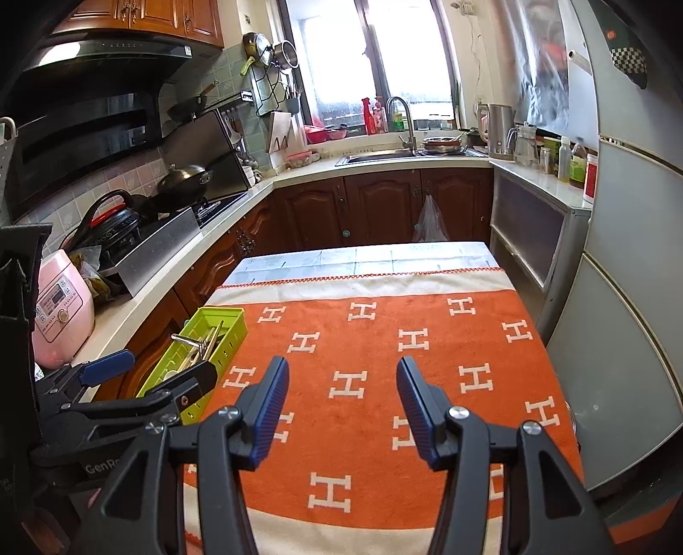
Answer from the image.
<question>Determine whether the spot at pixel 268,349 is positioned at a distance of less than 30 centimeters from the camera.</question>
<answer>No.</answer>
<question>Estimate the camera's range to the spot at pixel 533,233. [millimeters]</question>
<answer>736</answer>
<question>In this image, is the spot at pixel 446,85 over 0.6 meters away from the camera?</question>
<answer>Yes.</answer>
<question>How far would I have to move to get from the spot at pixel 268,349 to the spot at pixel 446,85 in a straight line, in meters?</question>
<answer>1.876</answer>
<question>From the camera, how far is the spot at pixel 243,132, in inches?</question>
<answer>45.7</answer>
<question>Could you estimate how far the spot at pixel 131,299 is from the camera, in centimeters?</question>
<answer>46.1</answer>
